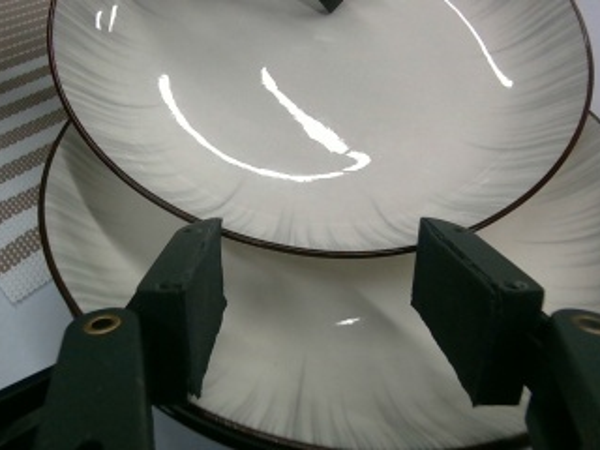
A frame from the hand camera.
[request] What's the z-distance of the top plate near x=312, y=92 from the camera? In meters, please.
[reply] 0.188 meters.
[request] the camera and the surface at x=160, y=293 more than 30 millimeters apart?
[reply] Yep
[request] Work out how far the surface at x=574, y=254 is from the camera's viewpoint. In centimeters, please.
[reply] It's 12.4 centimeters away.
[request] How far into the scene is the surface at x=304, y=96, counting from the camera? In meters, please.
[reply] Somewhere near 0.187 meters.
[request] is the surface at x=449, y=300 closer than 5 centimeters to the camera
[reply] Nope
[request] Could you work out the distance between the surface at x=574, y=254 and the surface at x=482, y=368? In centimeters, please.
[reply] Approximately 7.4 centimeters.
